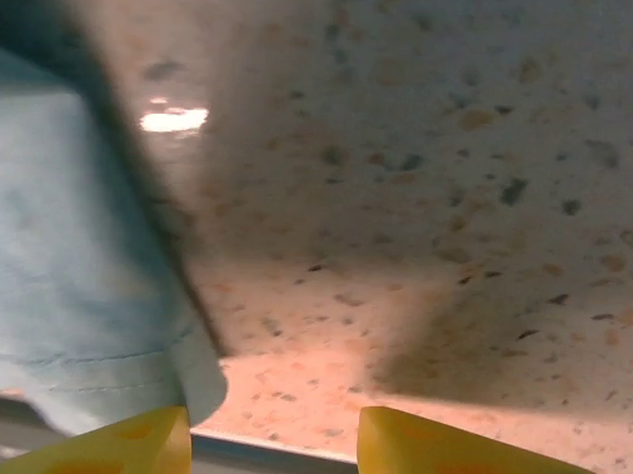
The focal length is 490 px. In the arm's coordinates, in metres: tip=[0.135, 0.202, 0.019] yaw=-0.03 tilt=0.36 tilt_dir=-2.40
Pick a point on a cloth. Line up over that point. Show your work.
Cloth: at (18, 269)
Where the gripper would land: (289, 374)
Offset right in the image ≈ -0.048 m
Offset up in the image ≈ 0.028 m
Image right, in the arm's axes = (cos(yaw), sin(yaw)) = (cos(-0.03), sin(-0.03)) = (1.000, -0.030)
Image up, in the arm's axes = (-sin(yaw), cos(yaw)) = (0.030, 1.000)
Move = offset right × image right + offset up × image up = -0.048 × (1.000, -0.030) + 0.028 × (0.030, 1.000) = (-0.047, 0.029) m
New position = tip + move = (0.135, 0.202) + (-0.047, 0.029) = (0.088, 0.231) m
Distance to move = √((-0.047)² + 0.029²) = 0.055 m
Lined up to begin with (within 0.02 m)? 0.055 ≥ 0.02, so no
